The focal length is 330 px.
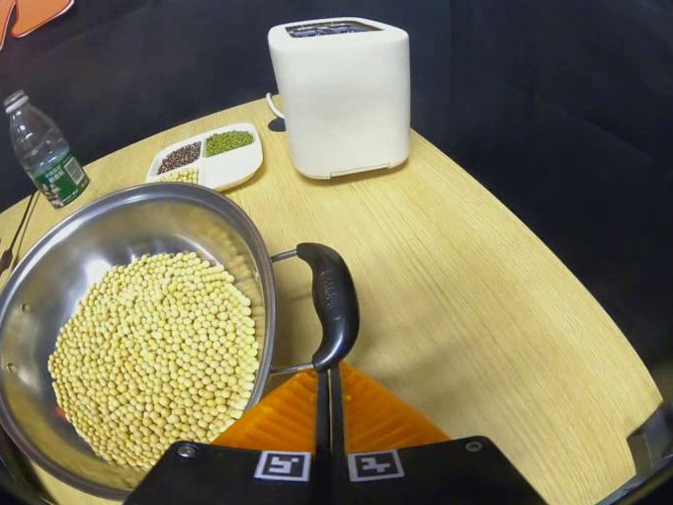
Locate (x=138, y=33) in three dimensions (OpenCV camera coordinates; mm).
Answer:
(-358, -446, 349)

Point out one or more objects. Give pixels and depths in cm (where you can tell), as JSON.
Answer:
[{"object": "pot", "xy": [126, 310], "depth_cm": 21.1}, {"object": "light wood tabletop", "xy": [481, 291], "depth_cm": 19.7}, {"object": "white toaster", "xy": [343, 95], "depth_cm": 21.7}, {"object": "plastic water bottle", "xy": [44, 152]}]

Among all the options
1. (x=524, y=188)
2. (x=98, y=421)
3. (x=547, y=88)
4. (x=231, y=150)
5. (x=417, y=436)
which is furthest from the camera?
(x=524, y=188)

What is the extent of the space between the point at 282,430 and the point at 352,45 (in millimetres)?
257

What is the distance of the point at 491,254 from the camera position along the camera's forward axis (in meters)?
0.215

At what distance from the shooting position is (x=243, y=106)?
0.468m

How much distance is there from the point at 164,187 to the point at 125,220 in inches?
2.20

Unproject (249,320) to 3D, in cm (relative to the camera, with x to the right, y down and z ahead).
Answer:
(-5.7, 5.2, 19.9)

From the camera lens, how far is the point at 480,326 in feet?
0.592

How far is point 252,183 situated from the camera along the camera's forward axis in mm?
311

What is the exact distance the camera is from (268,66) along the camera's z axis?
1.734ft

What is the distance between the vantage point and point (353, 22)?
0.238m

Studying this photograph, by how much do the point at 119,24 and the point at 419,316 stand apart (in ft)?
2.234

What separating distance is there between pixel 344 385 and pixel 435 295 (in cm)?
10.6

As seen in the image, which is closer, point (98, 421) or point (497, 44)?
point (98, 421)

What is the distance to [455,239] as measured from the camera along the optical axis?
0.755ft

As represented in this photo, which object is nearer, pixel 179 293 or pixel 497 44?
pixel 179 293

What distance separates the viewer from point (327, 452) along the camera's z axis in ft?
0.261
